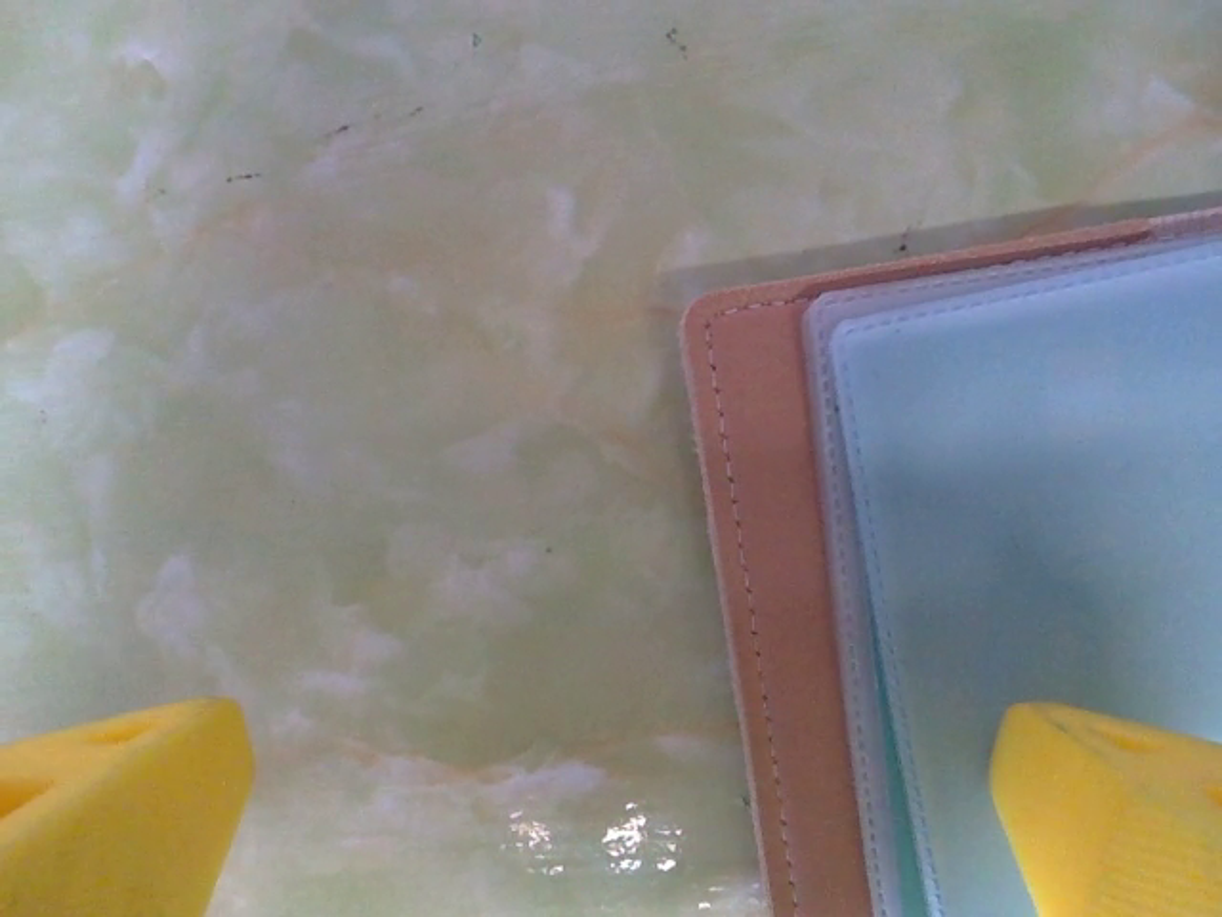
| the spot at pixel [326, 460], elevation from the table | 0 millimeters. |
